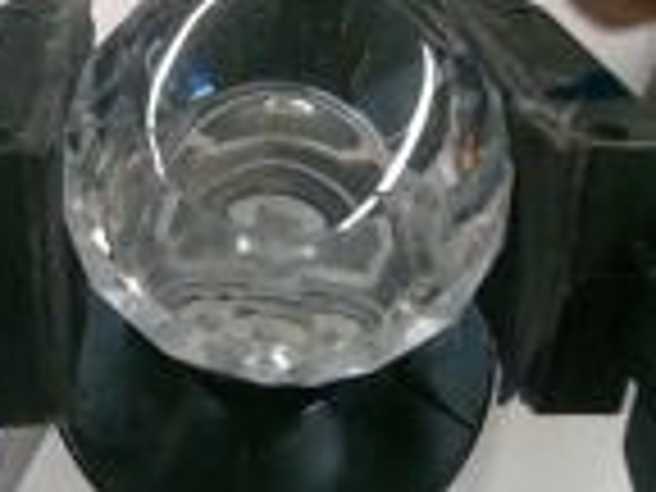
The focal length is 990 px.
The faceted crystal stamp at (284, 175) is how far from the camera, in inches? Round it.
3 inches.
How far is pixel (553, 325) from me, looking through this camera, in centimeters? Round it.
9 centimeters.
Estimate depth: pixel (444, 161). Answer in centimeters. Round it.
9 centimeters.
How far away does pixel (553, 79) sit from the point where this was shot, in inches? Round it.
4 inches.
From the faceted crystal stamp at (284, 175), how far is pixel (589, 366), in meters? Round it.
0.03 meters.
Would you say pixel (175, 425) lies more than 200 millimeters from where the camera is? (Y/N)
N.
